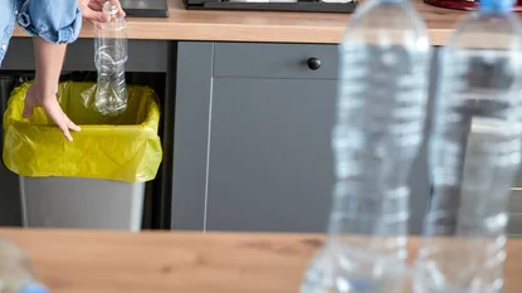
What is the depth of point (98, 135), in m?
2.279
